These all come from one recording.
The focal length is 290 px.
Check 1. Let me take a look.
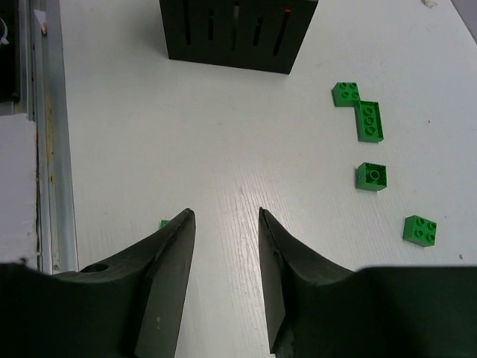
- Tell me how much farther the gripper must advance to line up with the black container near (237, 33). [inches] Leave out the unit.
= 12.6
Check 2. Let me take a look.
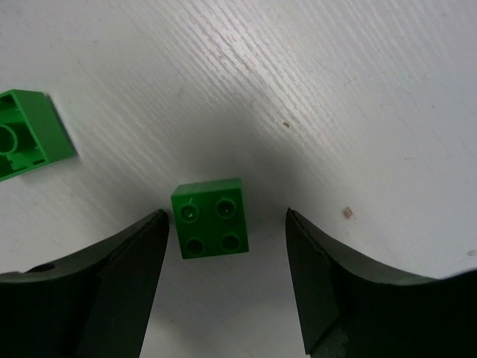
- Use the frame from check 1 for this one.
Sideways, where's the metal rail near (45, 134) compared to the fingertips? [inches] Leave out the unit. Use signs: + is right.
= -10.1
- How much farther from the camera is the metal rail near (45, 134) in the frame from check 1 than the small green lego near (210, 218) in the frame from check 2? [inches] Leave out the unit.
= 10.3
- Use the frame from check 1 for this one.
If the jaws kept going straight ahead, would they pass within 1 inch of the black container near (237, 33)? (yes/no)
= No.
